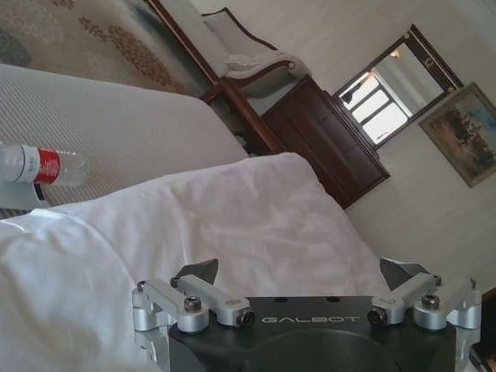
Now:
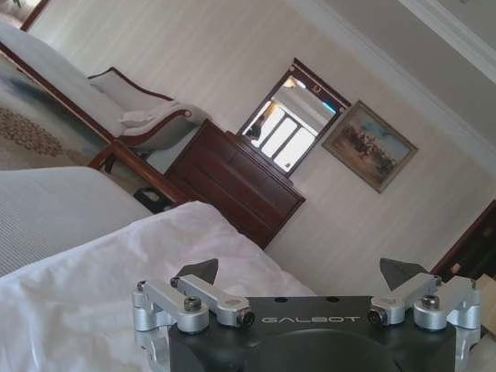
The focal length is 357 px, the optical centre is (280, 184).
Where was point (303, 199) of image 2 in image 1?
[387, 176]
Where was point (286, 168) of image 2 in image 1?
[376, 140]
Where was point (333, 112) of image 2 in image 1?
[439, 91]
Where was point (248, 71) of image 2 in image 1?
[359, 32]
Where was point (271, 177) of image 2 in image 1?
[360, 146]
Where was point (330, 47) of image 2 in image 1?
[455, 18]
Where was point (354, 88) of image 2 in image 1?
[469, 69]
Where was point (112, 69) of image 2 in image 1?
[225, 10]
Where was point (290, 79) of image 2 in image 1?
[400, 47]
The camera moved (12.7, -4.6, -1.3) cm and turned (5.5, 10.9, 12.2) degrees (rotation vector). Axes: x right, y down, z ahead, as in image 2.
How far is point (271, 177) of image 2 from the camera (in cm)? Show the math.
Same point in image 1: (360, 146)
Lens distortion: small
Corrected for the turn = (360, 146) rotated by (-5.5, -10.9, -12.2) degrees = (285, 172)
Disparity in x = 285 - 271 = 14 px
Pixels from centre = 285 - 280 = 5 px
Depth = (focal length * move right - pixels from centre * move ahead) / disparity = (357 * 12.7 - 5 * (-1.3)) / 14 = (4533.9 - (-6.5)) / 14 = 4540.4 / 14 = 324.3 cm
